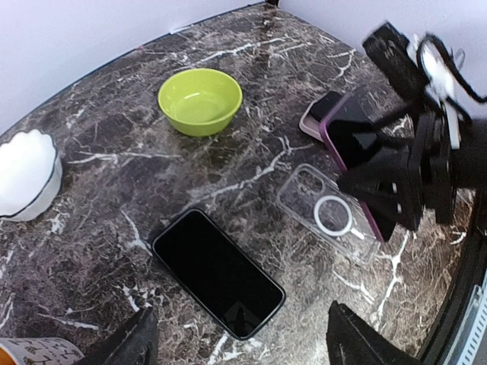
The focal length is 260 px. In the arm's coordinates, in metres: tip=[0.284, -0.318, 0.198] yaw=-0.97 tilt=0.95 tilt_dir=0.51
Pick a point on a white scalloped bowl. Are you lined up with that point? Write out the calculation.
White scalloped bowl: at (31, 167)
Where the gripper would land if lowered straight down: (223, 321)
Offset right in the picture ≈ -0.288 m
Offset up in the picture ≈ 0.177 m
Picture right, in the arm's axes = (cos(yaw), sin(yaw)) = (cos(-0.97), sin(-0.97)) = (0.565, -0.825)
Picture up, in the arm's axes = (-sin(yaw), cos(yaw)) = (0.825, 0.565)
Move = offset right × picture right + offset up × picture up = -0.288 × (0.565, -0.825) + 0.177 × (0.825, 0.565) = (-0.017, 0.338) m
New position = tip + move = (0.284, -0.318) + (-0.017, 0.338) = (0.267, 0.020) m
Distance to move = √((-0.017)² + 0.338²) = 0.338 m
Lined up (within 0.02 m)? 0.338 ≥ 0.02, so no
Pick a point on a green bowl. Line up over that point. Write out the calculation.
Green bowl: at (200, 99)
Where the gripper would land if lowered straight down: (223, 321)
Offset right in the picture ≈ -0.038 m
Offset up in the picture ≈ 0.301 m
Picture right, in the arm's axes = (cos(yaw), sin(yaw)) = (cos(-0.97), sin(-0.97)) = (0.565, -0.825)
Picture up, in the arm's axes = (-sin(yaw), cos(yaw)) = (0.825, 0.565)
Move = offset right × picture right + offset up × picture up = -0.038 × (0.565, -0.825) + 0.301 × (0.825, 0.565) = (0.227, 0.201) m
New position = tip + move = (0.284, -0.318) + (0.227, 0.201) = (0.511, -0.117) m
Distance to move = √(0.227² + 0.201²) = 0.303 m
Lined up before the move (within 0.02 m)? 0.303 ≥ 0.02, so no
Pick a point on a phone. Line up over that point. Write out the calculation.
Phone: at (215, 271)
Where the gripper would land if lowered straight down: (223, 321)
Offset right in the picture ≈ -0.008 m
Offset up in the picture ≈ 0.054 m
Picture right, in the arm's axes = (cos(yaw), sin(yaw)) = (cos(-0.97), sin(-0.97)) = (0.565, -0.825)
Picture up, in the arm's axes = (-sin(yaw), cos(yaw)) = (0.825, 0.565)
Move = offset right × picture right + offset up × picture up = -0.008 × (0.565, -0.825) + 0.054 × (0.825, 0.565) = (0.040, 0.037) m
New position = tip + move = (0.284, -0.318) + (0.040, 0.037) = (0.324, -0.281) m
Distance to move = √(0.040² + 0.037²) = 0.054 m
Lined up before the move (within 0.02 m)? 0.054 ≥ 0.02, so no
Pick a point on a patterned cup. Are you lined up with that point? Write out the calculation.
Patterned cup: at (56, 346)
Where the gripper would land if lowered straight down: (223, 321)
Offset right in the picture ≈ -0.168 m
Offset up in the picture ≈ -0.046 m
Picture right, in the arm's axes = (cos(yaw), sin(yaw)) = (cos(-0.97), sin(-0.97)) = (0.565, -0.825)
Picture up, in the arm's axes = (-sin(yaw), cos(yaw)) = (0.825, 0.565)
Move = offset right × picture right + offset up × picture up = -0.168 × (0.565, -0.825) + (-0.046) × (0.825, 0.565) = (-0.133, 0.113) m
New position = tip + move = (0.284, -0.318) + (-0.133, 0.113) = (0.151, -0.205) m
Distance to move = √((-0.133)² + 0.113²) = 0.175 m
Lined up (within 0.02 m)? 0.175 ≥ 0.02, so no
